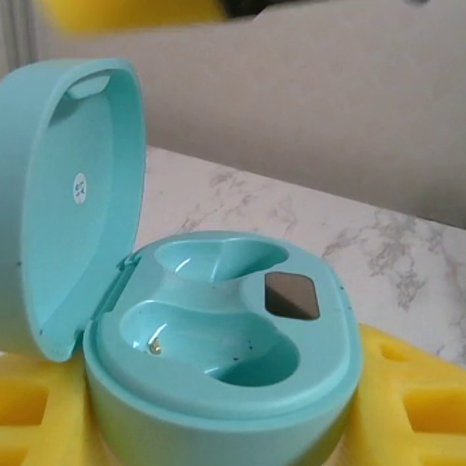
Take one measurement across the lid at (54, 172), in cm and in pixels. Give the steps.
Actual size ≈ 4.0 cm
Edges: (24, 354), (73, 60)
Apparent size = √((73 - 24)² + (354 - 60)²) = 298 px
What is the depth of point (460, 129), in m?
0.685
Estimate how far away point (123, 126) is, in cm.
10.0
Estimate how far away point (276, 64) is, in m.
0.719
